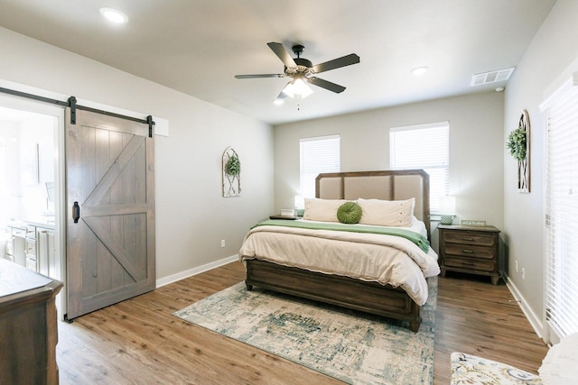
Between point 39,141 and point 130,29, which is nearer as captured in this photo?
point 130,29

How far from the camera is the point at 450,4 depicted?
6.76 ft

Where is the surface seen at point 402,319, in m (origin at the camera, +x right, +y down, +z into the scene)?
(1.05, 1.18, 2.46)

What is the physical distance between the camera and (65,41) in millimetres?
2547

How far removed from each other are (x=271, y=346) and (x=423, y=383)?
1138 mm

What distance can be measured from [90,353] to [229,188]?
9.98 feet

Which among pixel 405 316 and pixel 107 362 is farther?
pixel 405 316

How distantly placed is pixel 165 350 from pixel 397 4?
3.34 m

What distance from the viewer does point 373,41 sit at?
260cm

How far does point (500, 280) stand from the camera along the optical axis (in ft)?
12.1

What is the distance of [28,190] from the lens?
4.38 metres

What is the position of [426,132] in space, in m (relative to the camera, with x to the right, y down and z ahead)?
(2.30, -1.01, 4.45)

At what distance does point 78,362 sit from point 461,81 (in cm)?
508

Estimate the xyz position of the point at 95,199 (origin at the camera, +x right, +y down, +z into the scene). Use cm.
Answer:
(-214, 8, 294)

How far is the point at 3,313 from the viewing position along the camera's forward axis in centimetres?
94

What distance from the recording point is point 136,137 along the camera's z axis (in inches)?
131

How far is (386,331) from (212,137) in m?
3.69

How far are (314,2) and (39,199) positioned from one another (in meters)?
5.00

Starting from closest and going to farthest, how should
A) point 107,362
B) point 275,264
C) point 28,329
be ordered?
point 28,329 → point 107,362 → point 275,264

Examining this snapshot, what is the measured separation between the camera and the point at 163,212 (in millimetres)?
3703

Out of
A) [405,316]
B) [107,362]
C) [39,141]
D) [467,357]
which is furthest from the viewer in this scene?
[39,141]

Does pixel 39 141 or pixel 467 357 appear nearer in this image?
pixel 467 357

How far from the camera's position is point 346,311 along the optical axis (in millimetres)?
2836
